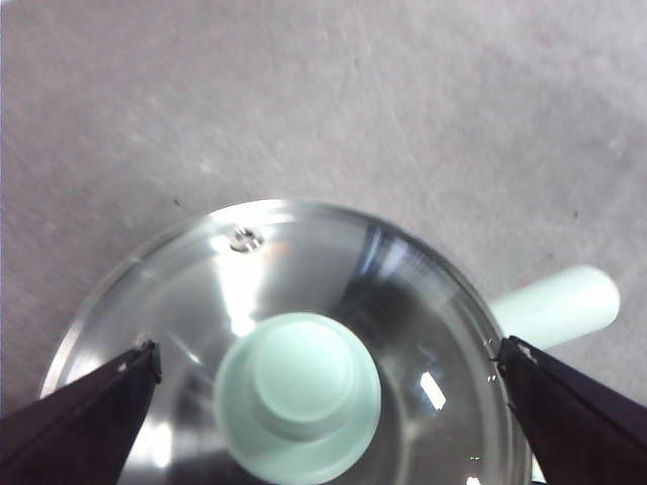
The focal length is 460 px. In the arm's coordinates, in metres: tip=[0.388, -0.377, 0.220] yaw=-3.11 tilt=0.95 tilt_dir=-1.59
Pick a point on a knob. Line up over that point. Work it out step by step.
Knob: at (298, 394)
Spot straight below the gripper: (334, 353)
Error right in the picture ≈ -0.009 m
Error up in the picture ≈ -0.011 m
Picture right, in the arm's axes = (cos(yaw), sin(yaw)) = (cos(-3.11), sin(-3.11)) = (-1.000, -0.032)
Picture up, in the arm's axes = (-sin(yaw), cos(yaw)) = (0.032, -1.000)
Move = error right · picture right + error up · picture up = -0.009 · (-1.000, -0.032) + (-0.011) · (0.032, -1.000) = (0.009, 0.011) m
Goal = tip + move = (0.388, -0.377) + (0.009, 0.011) = (0.397, -0.366) m
Distance to move = √(0.009² + 0.011²) = 0.014 m
Lined up before moving (within 0.02 m)? 0.014 < 0.02, so yes
